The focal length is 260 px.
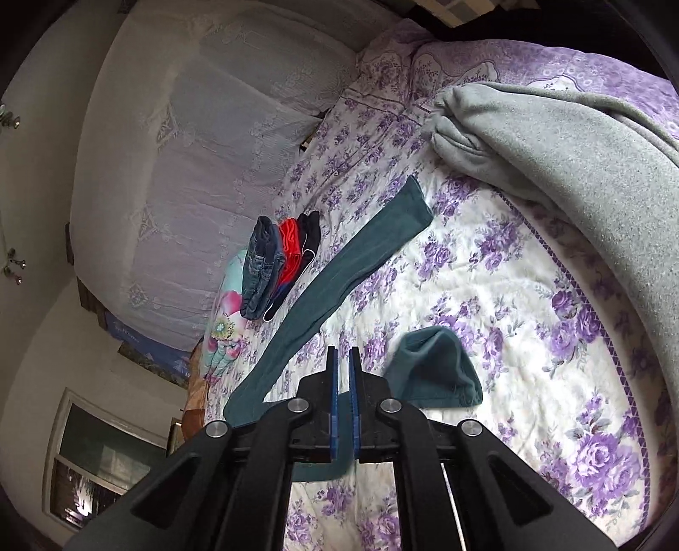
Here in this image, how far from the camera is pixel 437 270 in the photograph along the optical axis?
0.772 feet

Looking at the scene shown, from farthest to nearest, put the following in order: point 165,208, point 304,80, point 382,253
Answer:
point 165,208 > point 304,80 > point 382,253

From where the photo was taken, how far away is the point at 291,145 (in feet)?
2.280

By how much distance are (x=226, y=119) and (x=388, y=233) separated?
0.672 m

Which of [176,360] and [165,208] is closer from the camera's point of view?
[165,208]

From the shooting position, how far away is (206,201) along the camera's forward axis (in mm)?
849

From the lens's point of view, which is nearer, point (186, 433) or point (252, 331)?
point (252, 331)

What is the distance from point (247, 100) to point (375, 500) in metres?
0.897

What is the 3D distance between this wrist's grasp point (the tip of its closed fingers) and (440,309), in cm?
12.0

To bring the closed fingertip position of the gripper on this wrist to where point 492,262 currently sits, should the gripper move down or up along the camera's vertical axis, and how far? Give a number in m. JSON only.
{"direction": "up", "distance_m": 0.058}

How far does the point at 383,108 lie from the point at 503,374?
0.605 m

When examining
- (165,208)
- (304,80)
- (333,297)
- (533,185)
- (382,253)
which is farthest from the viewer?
(165,208)

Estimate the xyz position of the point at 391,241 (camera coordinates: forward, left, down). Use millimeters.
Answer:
(326, -63, -60)

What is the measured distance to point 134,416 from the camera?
4.340ft

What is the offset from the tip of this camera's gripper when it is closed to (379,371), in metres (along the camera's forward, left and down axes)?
(0.115, -0.036, 0.044)

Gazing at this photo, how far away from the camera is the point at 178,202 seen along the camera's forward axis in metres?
0.833

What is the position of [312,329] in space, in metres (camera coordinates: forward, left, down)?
(0.410, 0.045, 0.065)

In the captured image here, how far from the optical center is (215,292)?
45.41 inches

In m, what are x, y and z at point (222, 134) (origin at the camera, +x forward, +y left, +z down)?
(0.661, 0.378, -0.489)

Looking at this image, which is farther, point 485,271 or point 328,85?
point 328,85

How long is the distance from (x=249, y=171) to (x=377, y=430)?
0.873 m

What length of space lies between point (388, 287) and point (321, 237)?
13.69 inches

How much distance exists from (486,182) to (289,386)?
15.46 inches

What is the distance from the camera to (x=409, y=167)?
365 millimetres

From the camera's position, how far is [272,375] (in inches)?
18.27

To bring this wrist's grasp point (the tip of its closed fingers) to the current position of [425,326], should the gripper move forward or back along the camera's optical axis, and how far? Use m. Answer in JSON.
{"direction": "forward", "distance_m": 0.090}

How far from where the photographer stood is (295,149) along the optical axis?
2.325ft
